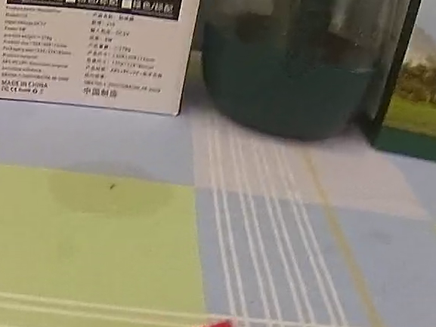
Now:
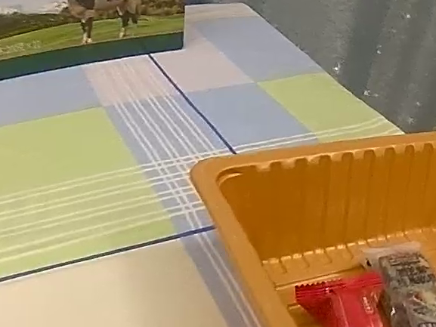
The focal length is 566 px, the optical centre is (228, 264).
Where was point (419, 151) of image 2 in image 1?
out of view
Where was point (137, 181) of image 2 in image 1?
out of view
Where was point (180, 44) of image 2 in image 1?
out of view
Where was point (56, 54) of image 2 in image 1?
out of view
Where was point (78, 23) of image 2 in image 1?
out of view
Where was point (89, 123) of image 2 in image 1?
out of view
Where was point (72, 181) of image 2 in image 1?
out of view
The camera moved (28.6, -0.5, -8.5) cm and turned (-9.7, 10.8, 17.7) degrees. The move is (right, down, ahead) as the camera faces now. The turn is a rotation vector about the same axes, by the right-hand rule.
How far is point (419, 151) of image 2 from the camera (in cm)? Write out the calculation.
In image 1: out of view, so can't triangulate
Depth by eye ≈ 35.3 cm
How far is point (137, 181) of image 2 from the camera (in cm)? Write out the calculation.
In image 1: out of view, so can't triangulate
Depth by eye ≈ 39.6 cm
